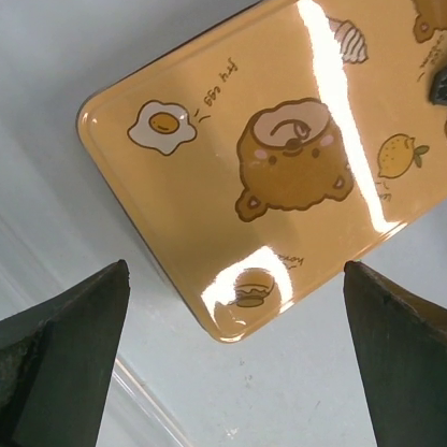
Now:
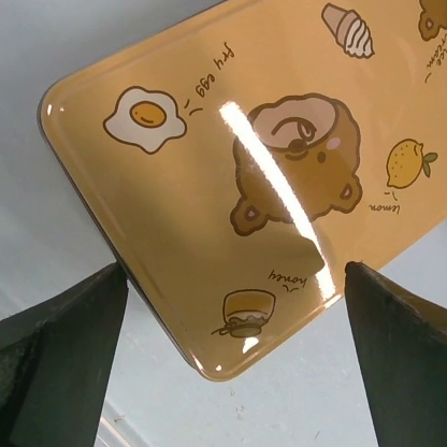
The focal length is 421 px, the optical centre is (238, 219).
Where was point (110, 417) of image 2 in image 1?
[135, 381]
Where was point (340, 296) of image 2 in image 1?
[335, 275]
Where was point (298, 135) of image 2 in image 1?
[294, 135]
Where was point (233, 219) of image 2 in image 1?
[238, 208]
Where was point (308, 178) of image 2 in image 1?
[304, 172]
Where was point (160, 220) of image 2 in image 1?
[176, 210]
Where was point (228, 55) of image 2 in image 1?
[232, 69]
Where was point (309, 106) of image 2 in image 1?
[305, 109]
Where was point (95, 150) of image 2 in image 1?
[121, 153]
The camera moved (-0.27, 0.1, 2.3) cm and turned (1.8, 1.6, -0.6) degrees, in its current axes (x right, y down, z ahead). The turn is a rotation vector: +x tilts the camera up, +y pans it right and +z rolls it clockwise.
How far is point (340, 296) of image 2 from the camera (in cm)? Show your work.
Match in image 1: (335, 275)
Lens distortion: small
Without the rotation = (335, 275) rotated by (-1.8, -1.6, 0.6) degrees = (322, 289)
Disparity in x = 322 - 340 = -18 px
Pixels from centre = 322 - 238 = 84 px
Depth = (focal length * move right - pixels from centre * move ahead) / disparity = (421 * (-0.27) - 84 * 2.3) / (-18) = (-113.67 - 193.2) / (-18) = -306.87 / (-18) = 17.0 cm
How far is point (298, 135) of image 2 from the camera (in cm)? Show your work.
Match in image 1: (294, 135)
Lens distortion: small
Without the rotation = (294, 135) rotated by (-1.8, -1.6, 0.6) degrees = (283, 149)
Disparity in x = 283 - 298 = -15 px
Pixels from centre = 283 - 238 = 45 px
Depth = (focal length * move right - pixels from centre * move ahead) / disparity = (421 * (-0.27) - 45 * 2.3) / (-15) = (-113.67 - 103.5) / (-15) = -217.17 / (-15) = 14.5 cm
